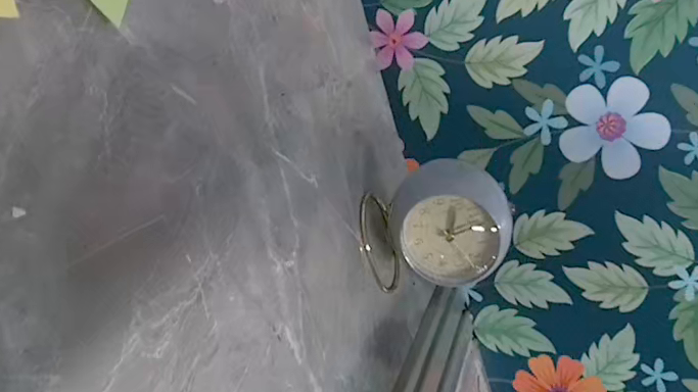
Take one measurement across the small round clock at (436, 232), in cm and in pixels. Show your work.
Physical size ~ 8.9 cm
Endpoints: (430, 161), (441, 285)
Size in pixels = sqrt((441 - 430)**2 + (285 - 161)**2) = 124 px
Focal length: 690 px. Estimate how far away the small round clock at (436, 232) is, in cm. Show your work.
Depth = focal length * physical size / size in pixels = 690 * 8.9 / 124 = 49.5 cm
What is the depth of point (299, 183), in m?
0.437
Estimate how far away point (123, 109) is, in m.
0.298
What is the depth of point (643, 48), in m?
0.600
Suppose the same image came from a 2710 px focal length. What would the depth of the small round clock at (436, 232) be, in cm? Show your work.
Depth = focal length * physical size / size in pixels = 2710 * 8.9 / 124 = 194.5 cm
